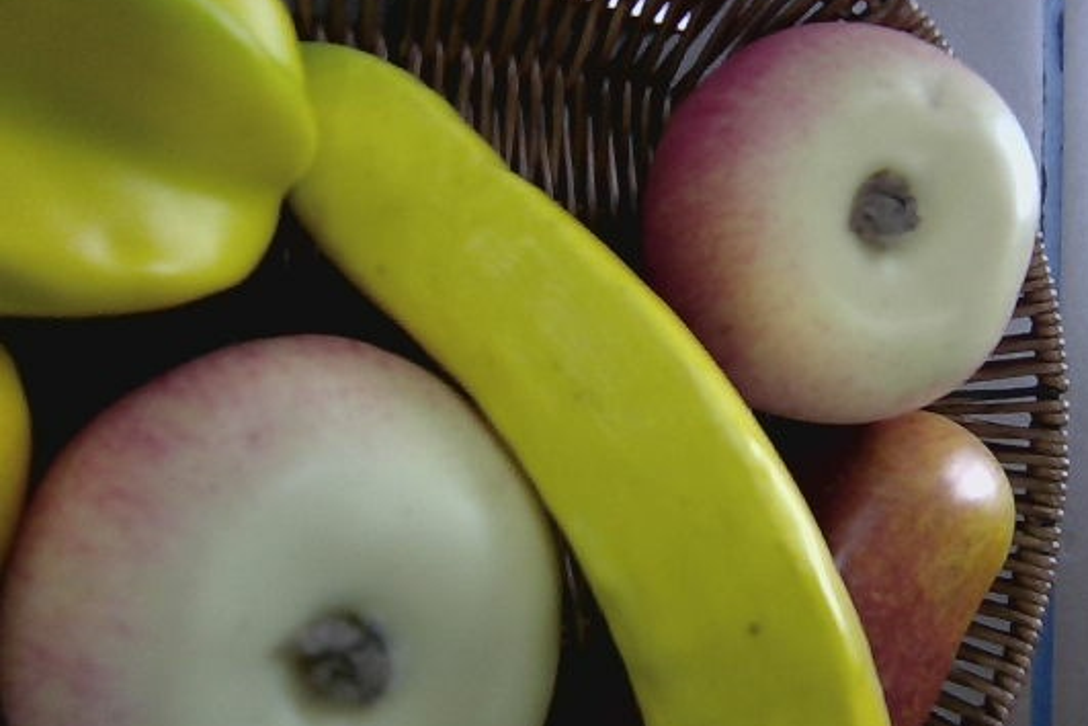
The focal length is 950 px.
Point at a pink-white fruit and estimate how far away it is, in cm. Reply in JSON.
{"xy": [841, 204], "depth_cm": 16.7}
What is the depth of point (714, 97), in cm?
18.0
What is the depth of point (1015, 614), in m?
0.23
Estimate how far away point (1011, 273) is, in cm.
17.9
